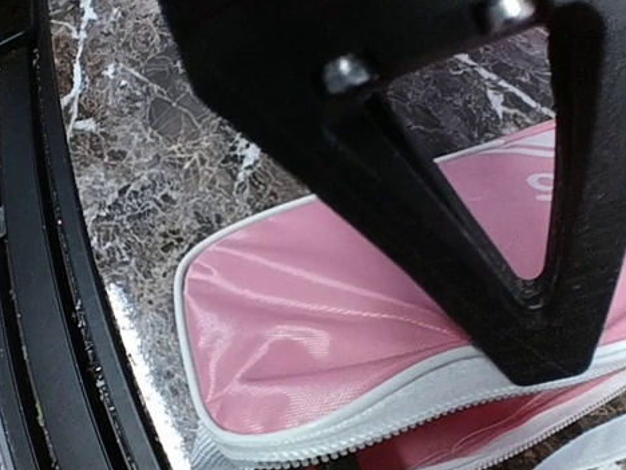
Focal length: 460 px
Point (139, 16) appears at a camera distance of 25.5 cm.
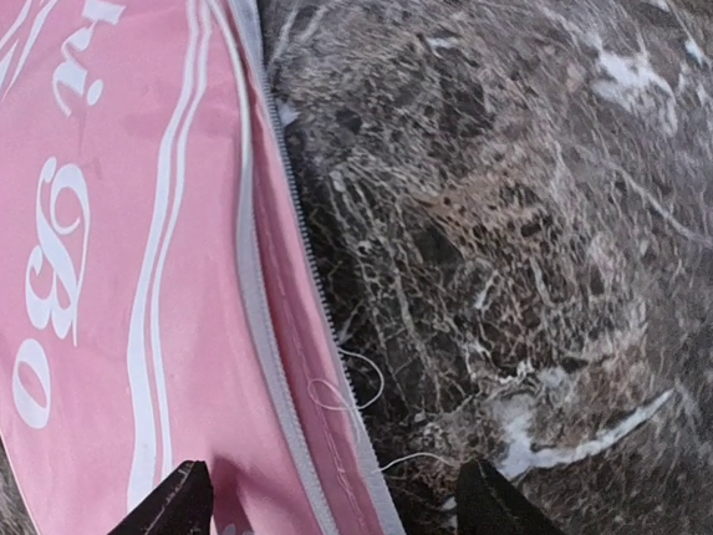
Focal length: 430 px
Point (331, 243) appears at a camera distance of 11.8 cm.
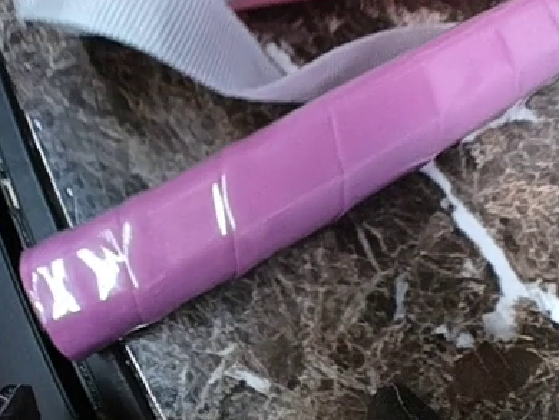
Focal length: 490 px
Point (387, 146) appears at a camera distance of 10.6 cm.
